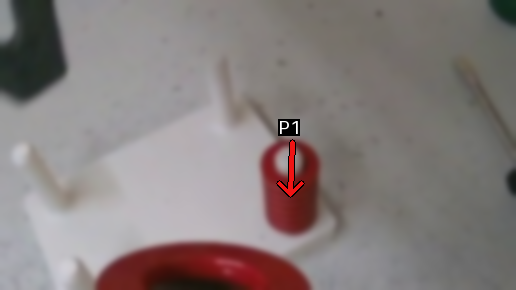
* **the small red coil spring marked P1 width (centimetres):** 2.8
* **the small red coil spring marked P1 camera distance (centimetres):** 29.7
